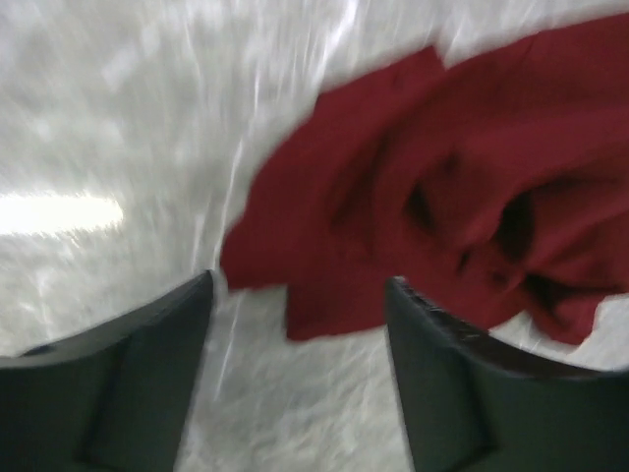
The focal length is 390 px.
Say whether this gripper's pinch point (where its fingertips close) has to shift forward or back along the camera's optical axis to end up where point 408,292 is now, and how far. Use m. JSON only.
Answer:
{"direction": "back", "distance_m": 0.027}

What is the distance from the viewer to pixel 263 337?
235 mm

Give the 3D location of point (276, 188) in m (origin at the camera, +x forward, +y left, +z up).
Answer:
(0.214, 0.020, 0.028)

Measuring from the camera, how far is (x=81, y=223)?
0.196m

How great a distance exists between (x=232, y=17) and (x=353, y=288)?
186 millimetres

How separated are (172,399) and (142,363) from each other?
0.024 m

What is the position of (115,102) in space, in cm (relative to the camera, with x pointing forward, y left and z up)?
(20.5, 10.6, 7.3)

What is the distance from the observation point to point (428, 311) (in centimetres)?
10.6

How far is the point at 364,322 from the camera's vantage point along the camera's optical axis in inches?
9.96

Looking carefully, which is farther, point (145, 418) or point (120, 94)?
point (120, 94)

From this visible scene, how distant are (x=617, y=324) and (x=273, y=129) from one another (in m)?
0.417

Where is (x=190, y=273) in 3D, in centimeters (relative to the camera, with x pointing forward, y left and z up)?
(21.8, 7.0, -2.0)

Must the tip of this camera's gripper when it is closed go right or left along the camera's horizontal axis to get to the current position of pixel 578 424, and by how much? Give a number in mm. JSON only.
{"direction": "right", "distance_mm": 36}

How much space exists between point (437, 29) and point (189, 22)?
7.88 inches

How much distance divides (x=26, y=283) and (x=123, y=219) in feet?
0.175

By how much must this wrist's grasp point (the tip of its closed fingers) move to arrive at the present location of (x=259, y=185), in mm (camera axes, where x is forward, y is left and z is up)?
(68, 24, 48)

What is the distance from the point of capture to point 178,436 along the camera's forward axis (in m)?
0.110

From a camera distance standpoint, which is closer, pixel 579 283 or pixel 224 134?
pixel 224 134

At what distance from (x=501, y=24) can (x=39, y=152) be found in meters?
0.378

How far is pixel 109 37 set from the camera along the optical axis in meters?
0.205

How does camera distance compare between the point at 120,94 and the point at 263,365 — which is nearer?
the point at 120,94

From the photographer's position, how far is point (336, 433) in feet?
0.830

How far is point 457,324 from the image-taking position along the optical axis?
0.314ft

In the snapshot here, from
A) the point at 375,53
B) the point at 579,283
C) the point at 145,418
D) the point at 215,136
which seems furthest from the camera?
the point at 579,283

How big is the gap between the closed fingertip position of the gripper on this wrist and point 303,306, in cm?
8.6

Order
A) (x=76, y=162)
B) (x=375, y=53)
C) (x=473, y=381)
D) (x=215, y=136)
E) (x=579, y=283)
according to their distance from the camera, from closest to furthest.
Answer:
(x=473, y=381) < (x=76, y=162) < (x=215, y=136) < (x=375, y=53) < (x=579, y=283)

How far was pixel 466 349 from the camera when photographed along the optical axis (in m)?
0.080
